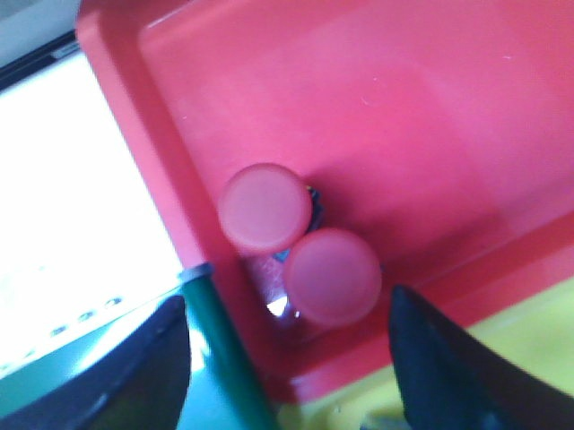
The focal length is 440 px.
Report the horizontal and vertical correction that brings the gripper in line with the red tray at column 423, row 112.
Answer:
right 7.5 centimetres, up 3.2 centimetres
Is the gripper going to be short of the red tray even after moving 30 centimetres in the direction it points?
Answer:
no
